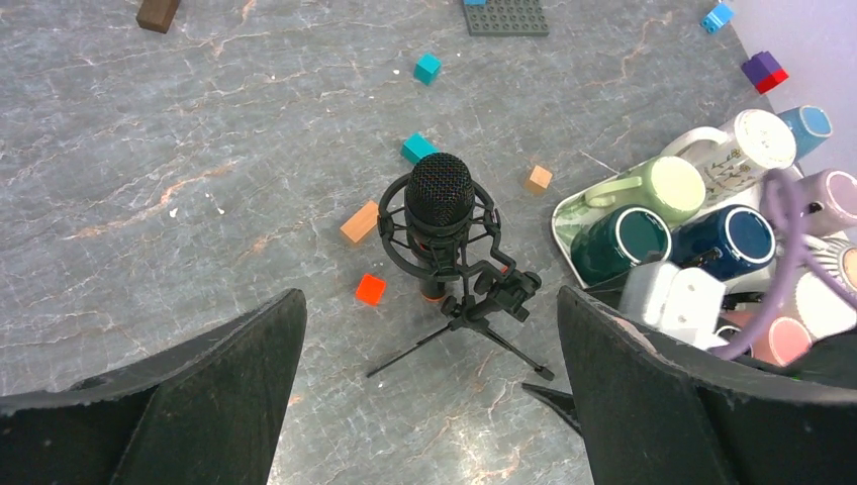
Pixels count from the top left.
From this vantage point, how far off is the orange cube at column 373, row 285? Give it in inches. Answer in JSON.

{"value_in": 18.4}

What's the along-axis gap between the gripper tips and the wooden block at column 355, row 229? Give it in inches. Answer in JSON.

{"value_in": 9.3}

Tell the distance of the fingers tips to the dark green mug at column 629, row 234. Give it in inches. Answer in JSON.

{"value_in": 15.5}

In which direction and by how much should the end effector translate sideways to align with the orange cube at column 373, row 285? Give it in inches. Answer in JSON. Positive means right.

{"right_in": -2.5}

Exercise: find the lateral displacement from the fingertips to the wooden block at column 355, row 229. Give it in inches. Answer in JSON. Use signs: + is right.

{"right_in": -3.3}

